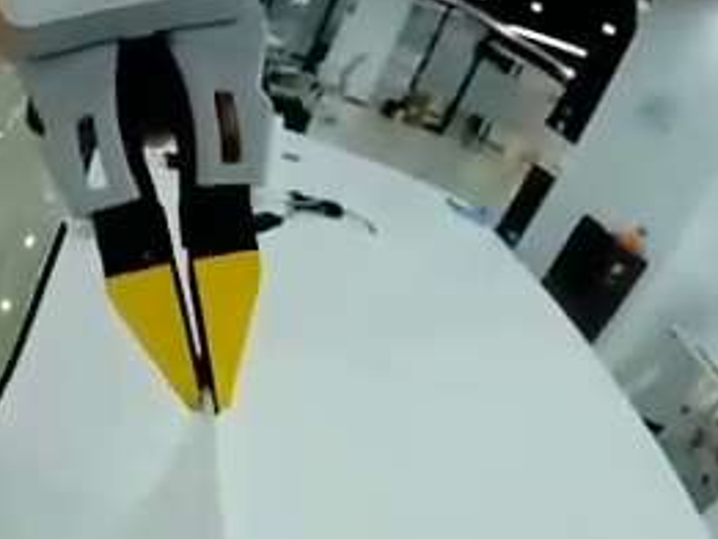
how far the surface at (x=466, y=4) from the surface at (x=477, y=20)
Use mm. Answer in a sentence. distance from the surface at (x=466, y=4) to the surface at (x=477, y=20) is roughly 203 millimetres
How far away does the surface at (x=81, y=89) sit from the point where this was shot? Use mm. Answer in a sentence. The surface at (x=81, y=89) has a depth from the camera of 146 millimetres.
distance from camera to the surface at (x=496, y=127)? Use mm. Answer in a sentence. The camera sees the surface at (x=496, y=127) at a depth of 5921 millimetres.
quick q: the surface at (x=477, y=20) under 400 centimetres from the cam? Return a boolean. false
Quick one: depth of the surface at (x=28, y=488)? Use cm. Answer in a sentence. Along the camera's viewing axis, the surface at (x=28, y=488) is 37.3 centimetres out.
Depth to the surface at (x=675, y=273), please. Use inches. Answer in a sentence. From the lens, the surface at (x=675, y=273) is about 100.0 inches away.
